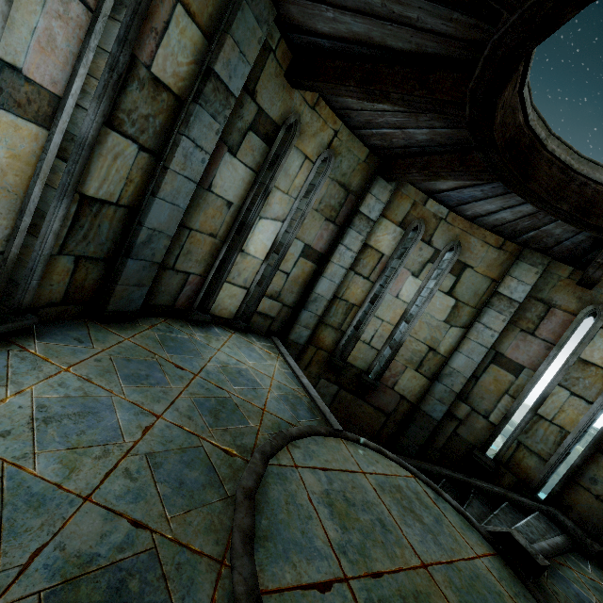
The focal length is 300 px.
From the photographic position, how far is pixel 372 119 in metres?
4.53

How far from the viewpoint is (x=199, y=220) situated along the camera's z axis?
427 cm

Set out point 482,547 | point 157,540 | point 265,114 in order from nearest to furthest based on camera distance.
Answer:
point 157,540 < point 482,547 < point 265,114

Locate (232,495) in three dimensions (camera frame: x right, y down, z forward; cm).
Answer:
(-56, 155, 242)

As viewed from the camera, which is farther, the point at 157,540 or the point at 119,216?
the point at 119,216

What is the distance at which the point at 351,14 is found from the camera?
292 centimetres

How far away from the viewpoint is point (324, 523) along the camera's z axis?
8.64 ft

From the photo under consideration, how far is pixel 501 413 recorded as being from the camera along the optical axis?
6.03 m

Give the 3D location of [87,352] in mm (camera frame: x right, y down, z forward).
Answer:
(-2184, 523, 3072)

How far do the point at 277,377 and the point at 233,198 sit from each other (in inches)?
112

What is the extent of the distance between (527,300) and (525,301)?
0.05 meters

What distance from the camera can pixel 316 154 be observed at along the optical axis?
16.9 feet

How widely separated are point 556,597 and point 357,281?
5.15 m

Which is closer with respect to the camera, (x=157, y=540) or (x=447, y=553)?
(x=157, y=540)

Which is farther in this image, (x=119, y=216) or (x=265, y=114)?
(x=265, y=114)

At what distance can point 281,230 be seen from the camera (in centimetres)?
539

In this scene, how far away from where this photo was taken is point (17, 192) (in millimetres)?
2262

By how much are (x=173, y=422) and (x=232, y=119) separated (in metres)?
3.63

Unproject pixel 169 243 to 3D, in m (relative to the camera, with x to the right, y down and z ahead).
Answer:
(-1.71, -0.75, 3.90)

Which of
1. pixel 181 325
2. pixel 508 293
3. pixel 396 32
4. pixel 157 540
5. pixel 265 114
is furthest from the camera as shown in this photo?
pixel 508 293

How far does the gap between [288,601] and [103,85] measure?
400 centimetres

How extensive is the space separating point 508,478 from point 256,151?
735 centimetres

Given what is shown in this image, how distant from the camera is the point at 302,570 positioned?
215 cm
